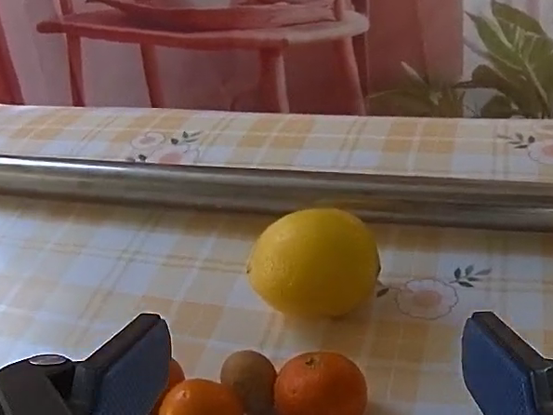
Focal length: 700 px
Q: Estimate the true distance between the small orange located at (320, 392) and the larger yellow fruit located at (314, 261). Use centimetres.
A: 6.7 cm
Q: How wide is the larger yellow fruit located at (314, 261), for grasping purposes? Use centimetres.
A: 6.3 cm
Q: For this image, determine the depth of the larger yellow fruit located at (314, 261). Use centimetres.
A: 31.4 cm
